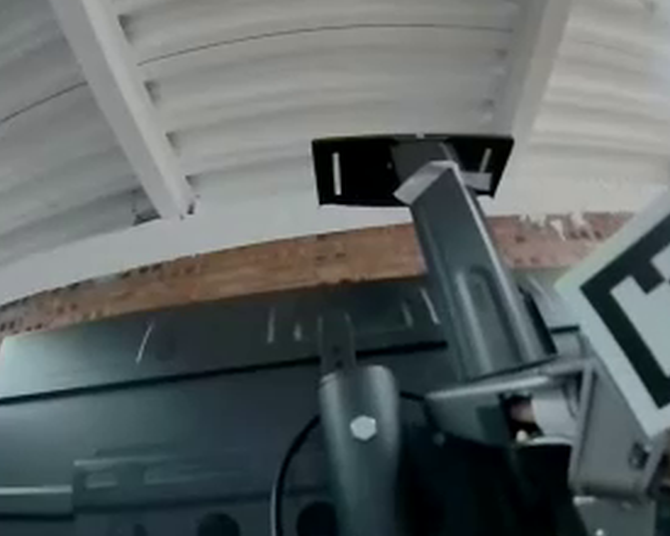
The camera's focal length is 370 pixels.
I want to know how far point (605, 308) is from point (149, 278). Give it in centimetres.
About 143.4 cm, straight-line.

Let me know whether point (571, 132) is farther from the camera than 70 cm.
yes

Give me the range from the camera to point (237, 490). Give it in centimetres.
That's 19.9 cm.

Is point (459, 476) or point (191, 249) the nearer one?
That would be point (459, 476).

From the camera's point of view, is point (605, 308) more than 4.2 cm away?
yes

How far is point (149, 278) beyond point (430, 347) as seen from the camera, in centimetres?
Around 94.7 cm, I think.

In three-dimensional space, how far apart are point (459, 476) and point (237, 490), in centimetres?
The distance is about 14.4 cm.

